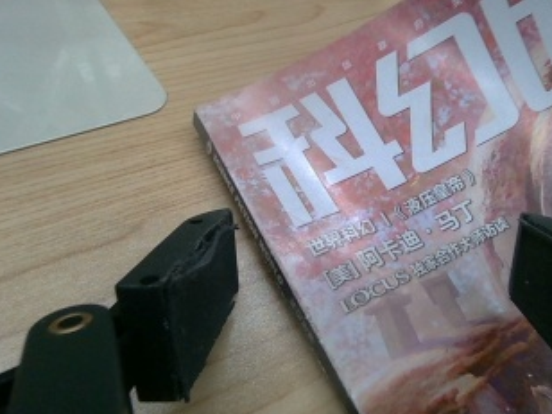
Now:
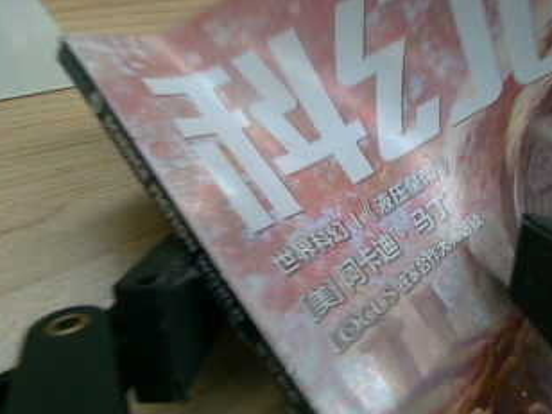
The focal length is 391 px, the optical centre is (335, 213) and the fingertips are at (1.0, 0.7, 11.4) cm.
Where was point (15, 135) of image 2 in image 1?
[104, 160]
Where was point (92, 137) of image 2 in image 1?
[167, 158]
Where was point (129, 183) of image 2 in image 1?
[198, 201]
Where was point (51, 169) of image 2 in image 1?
[132, 189]
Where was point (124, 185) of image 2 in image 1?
[193, 203]
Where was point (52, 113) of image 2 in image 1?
[135, 138]
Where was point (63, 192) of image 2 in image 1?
[142, 210]
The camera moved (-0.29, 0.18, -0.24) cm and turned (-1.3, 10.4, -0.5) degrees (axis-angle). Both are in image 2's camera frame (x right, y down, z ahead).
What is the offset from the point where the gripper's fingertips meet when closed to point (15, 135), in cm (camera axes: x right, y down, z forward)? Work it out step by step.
In image 1: (104, 160)
Lens distortion: small
Corrected for the turn = (104, 160) rotated by (1.3, -10.4, 0.5) degrees = (-5, 140)
Disparity in x = -5 - 15 = -20 px
Pixels from centre = -5 - 335 = -340 px
Depth = (focal length · move right - pixels from centre · move ahead) / disparity = (391 · (-0.29) - (-340) · (-0.24)) / (-20) = (-113.39 - 81.6) / (-20) = -194.99 / (-20) = 9.7 cm
Right of the camera = (x - centre x) · depth / focal length = (15 - 335) · 9.7 / 391 = -7.9 cm
Down from the camera = (y - centre y) · depth / focal length = (135 - 213) · 9.7 / 391 = -1.9 cm
Offset = (right, down, depth) - fingertips = (-7.9, -1.9, 9.7) - (1.0, 0.7, 11.4) = (-8.9, -2.6, -1.7) cm
Between the fingers? no
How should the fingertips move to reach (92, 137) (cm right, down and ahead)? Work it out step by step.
In image 1: (167, 158)
Lens distortion: small, but the parallax is too slight for a reliable depth
Estimated depth ≈ 11.3 cm
Right of the camera = (x - centre x) · depth / focal length = (92 - 335) · 11.3 / 391 = -7.0 cm
Down from the camera = (y - centre y) · depth / focal length = (137 - 213) · 11.3 / 391 = -2.2 cm
Offset = (right, down, depth) - fingertips = (-7.0, -2.2, 11.3) - (1.0, 0.7, 11.4) = (-8.0, -2.9, -0.1) cm
Between the fingers? no
